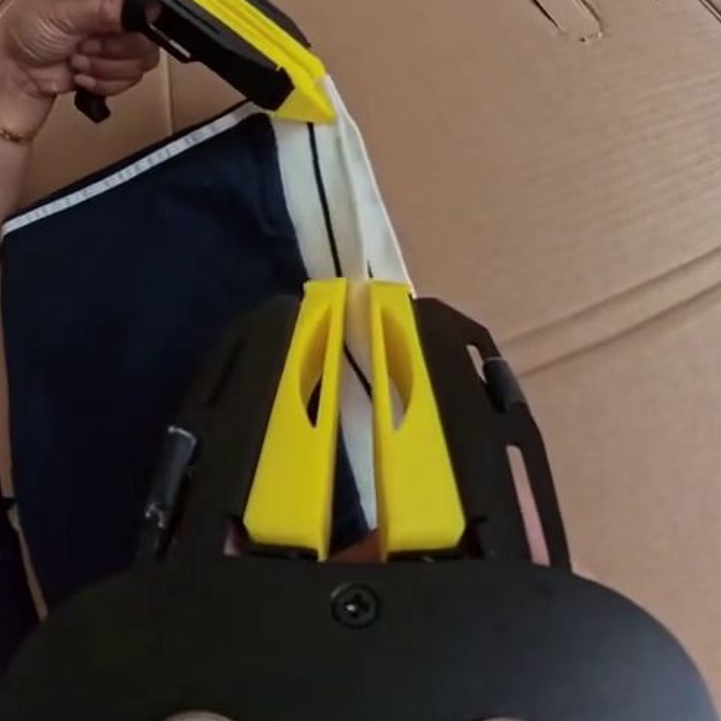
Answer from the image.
Guess how far the spot at pixel (482, 163) is from the lens. Give it in inches.
=> 16.5 inches
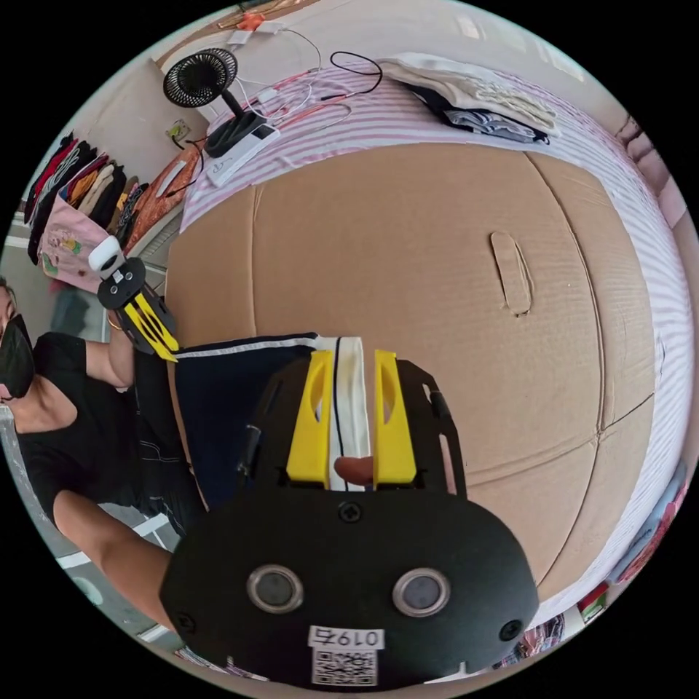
Guess how far the spot at pixel (378, 188) is from the lens. Give it in inches.
=> 15.9 inches
